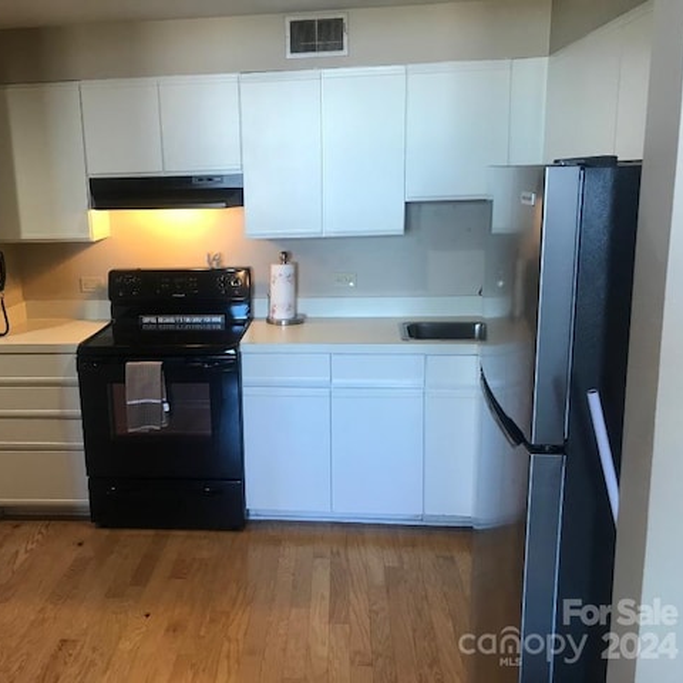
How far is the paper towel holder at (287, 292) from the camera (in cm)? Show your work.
Endpoints: (285, 250), (285, 325)
Actual span ≈ 37.3 cm
Span in pixels = 325 - 250 = 75 px
Focal length ≈ 720 px
Depth = focal length · actual span / span in pixels = 720 · 37.3 / 75 = 358.1 cm
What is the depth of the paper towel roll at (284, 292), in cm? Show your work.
Endpoints: (282, 263), (283, 321)
Actual span ≈ 28.7 cm
Span in pixels = √((283 - 282)² + (321 - 263)²) = 58 px
Depth = focal length · actual span / span in pixels = 720 · 28.7 / 58 = 356.3 cm
